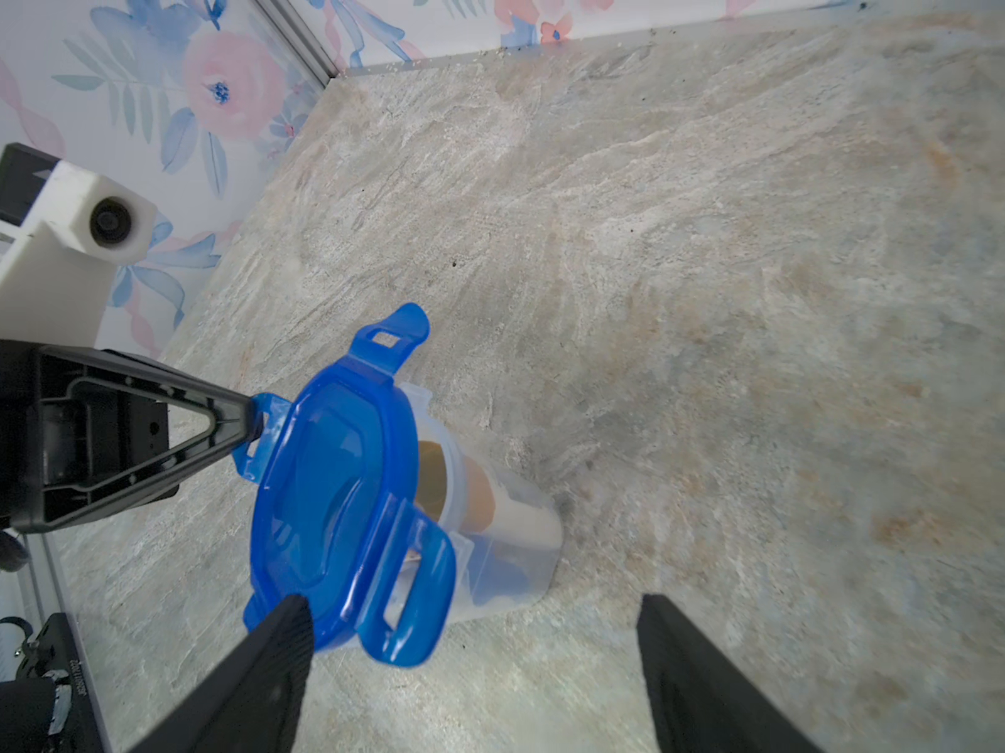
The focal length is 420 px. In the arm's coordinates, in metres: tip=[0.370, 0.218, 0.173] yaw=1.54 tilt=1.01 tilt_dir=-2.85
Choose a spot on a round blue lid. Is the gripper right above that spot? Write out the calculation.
Round blue lid: at (330, 464)
Where the gripper would land: (618, 614)
Error right in the image: about -0.065 m
Error up in the image: about 0.043 m
Image right, in the arm's axes = (cos(yaw), sin(yaw)) = (cos(1.54), sin(1.54)) = (0.031, 1.000)
Image up, in the arm's axes = (-sin(yaw), cos(yaw)) = (-1.000, 0.031)
Move = error right * image right + error up * image up = -0.065 * (0.031, 1.000) + 0.043 * (-1.000, 0.031) = (-0.045, -0.064) m
Goal = tip + move = (0.370, 0.218) + (-0.045, -0.064) = (0.325, 0.154) m
Length of the move = sqrt((-0.045)^2 + (-0.064)^2) = 0.078 m
Lined up (within 0.02 m)? 0.078 >= 0.02, so no
